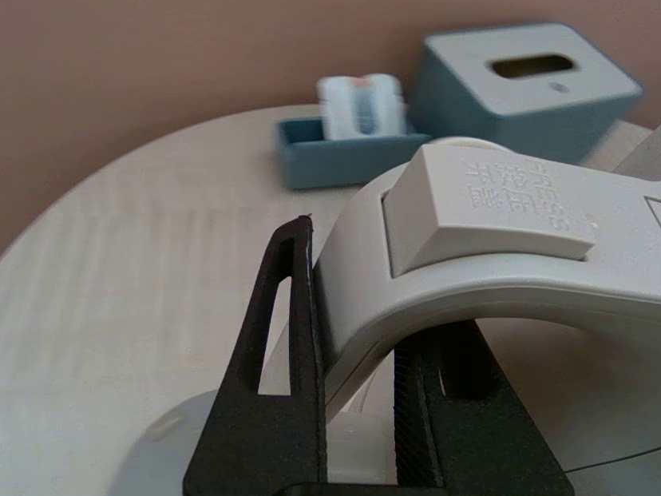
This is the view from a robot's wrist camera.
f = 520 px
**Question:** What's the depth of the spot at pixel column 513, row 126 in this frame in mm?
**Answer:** It's roughly 432 millimetres from the lens.

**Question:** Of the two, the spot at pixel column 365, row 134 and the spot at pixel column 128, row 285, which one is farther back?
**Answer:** The spot at pixel column 365, row 134 is the more distant one.

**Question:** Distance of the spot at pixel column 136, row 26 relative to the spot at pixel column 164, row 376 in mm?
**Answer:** Estimated: 291 millimetres.

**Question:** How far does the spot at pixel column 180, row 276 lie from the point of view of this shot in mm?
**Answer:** The depth is 381 millimetres.

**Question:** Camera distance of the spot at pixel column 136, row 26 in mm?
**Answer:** 429 millimetres, roughly.

